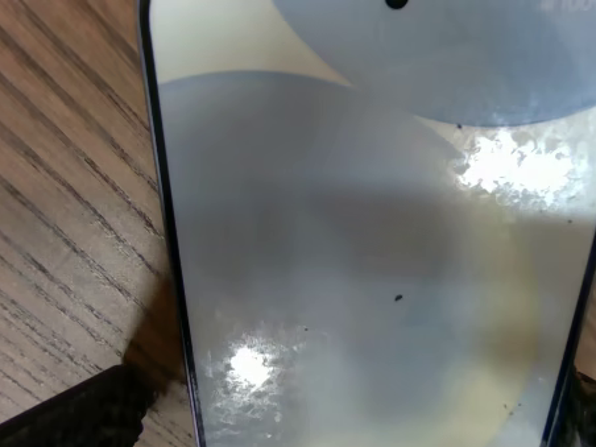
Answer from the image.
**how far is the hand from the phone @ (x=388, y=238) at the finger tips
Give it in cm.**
Looks like 3.8 cm.

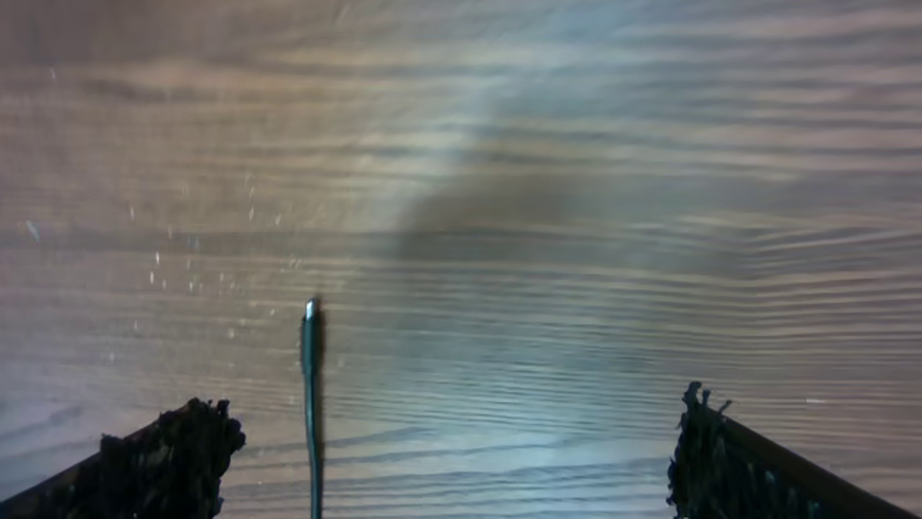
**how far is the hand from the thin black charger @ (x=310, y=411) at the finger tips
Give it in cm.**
Looks like 14.5 cm.

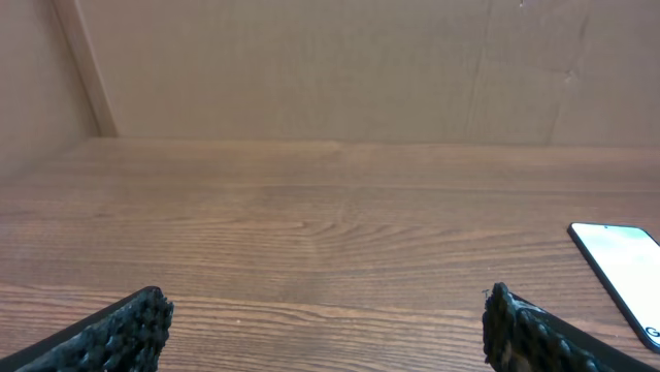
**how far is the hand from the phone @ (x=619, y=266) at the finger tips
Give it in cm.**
Looks like 36.4 cm.

